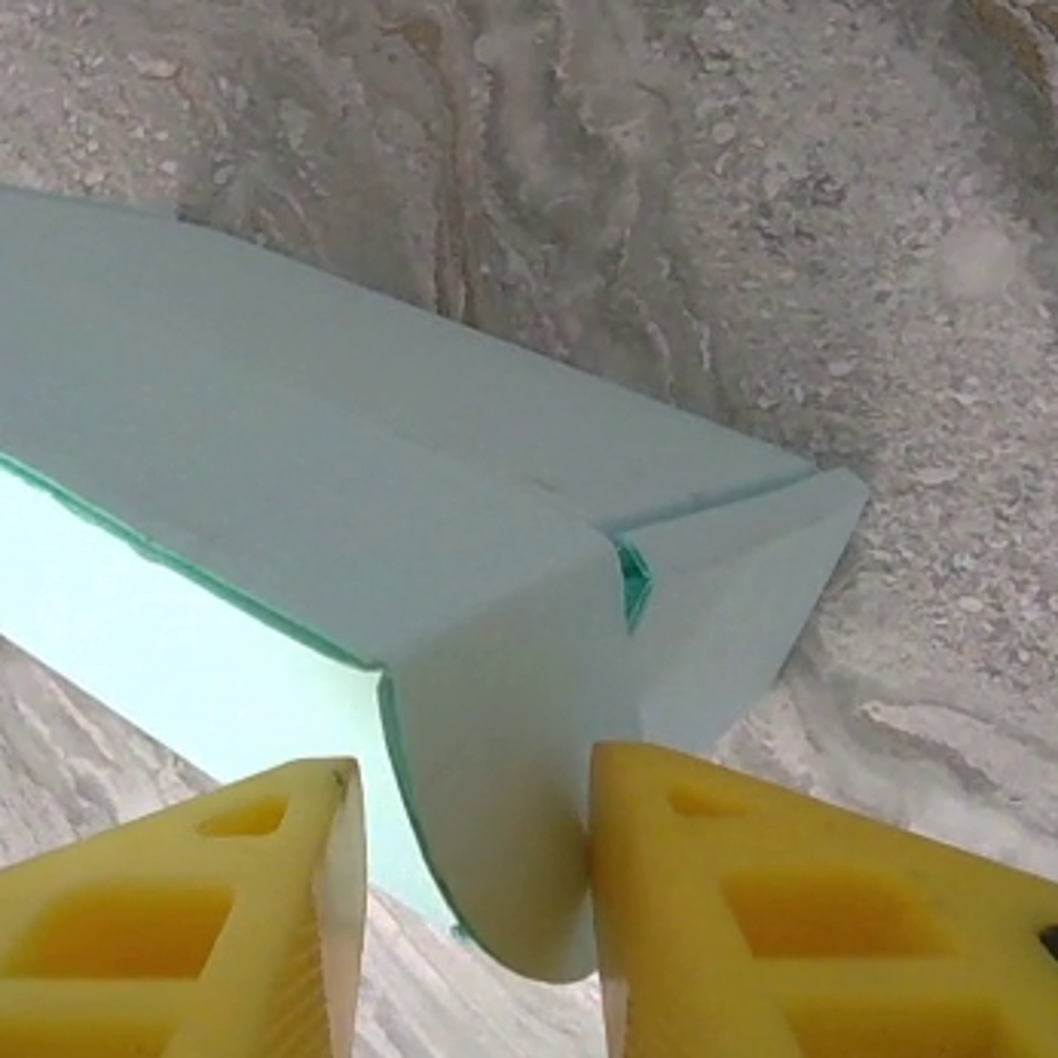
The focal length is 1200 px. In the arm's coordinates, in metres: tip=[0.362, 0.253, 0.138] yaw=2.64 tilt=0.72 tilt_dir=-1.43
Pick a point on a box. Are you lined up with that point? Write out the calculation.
Box: pixel (154, 417)
Where the gripper would land, going straight down: (476, 808)
Gap right in the picture ≈ -0.033 m
Gap up in the picture ≈ 0.032 m
Picture right, in the arm's axes = (cos(yaw), sin(yaw)) = (cos(2.64), sin(2.64)) = (-0.877, 0.481)
Picture up, in the arm's axes = (-sin(yaw), cos(yaw)) = (-0.481, -0.877)
Move = gap right · picture right + gap up · picture up = -0.033 · (-0.877, 0.481) + 0.032 · (-0.481, -0.877) = (0.014, -0.044) m
Goal = tip + move = (0.362, 0.253) + (0.014, -0.044) = (0.376, 0.209) m
Length of the move = √(0.014² + (-0.044)²) = 0.046 m
Lined up (within 0.02 m)? 0.046 ≥ 0.02, so no
